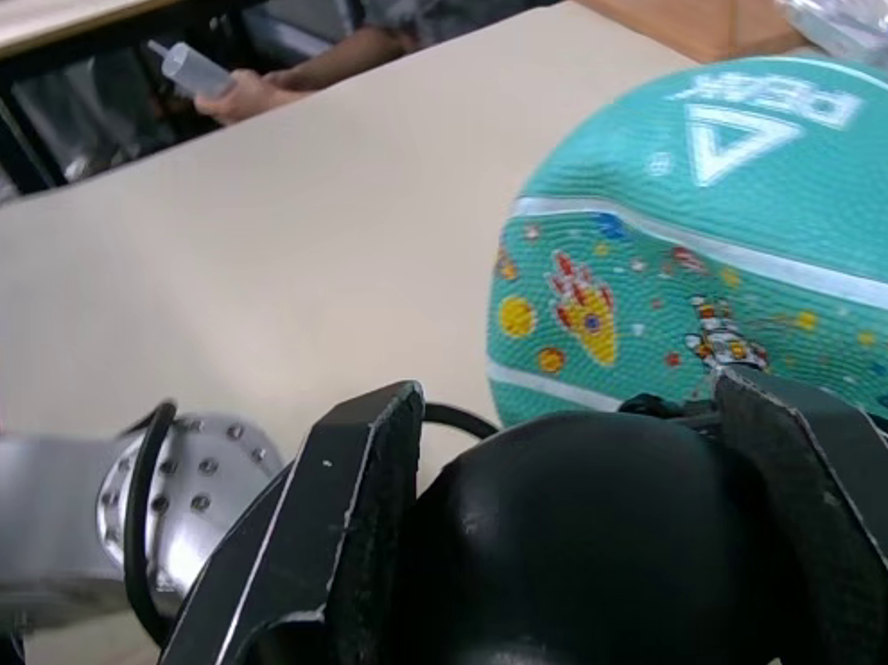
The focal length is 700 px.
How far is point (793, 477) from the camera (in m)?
0.07
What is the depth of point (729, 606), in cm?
6.9
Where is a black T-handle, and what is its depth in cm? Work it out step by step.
Position in the image: (580, 597)
Edges: (395, 602), (790, 602)
Apparent span = 790 − 395 = 395 px
Actual span ≈ 4.2 cm
Depth = focal length × actual span ÷ apparent span = 700 × 4.2 ÷ 395 = 7.4 cm
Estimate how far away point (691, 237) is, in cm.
17.5
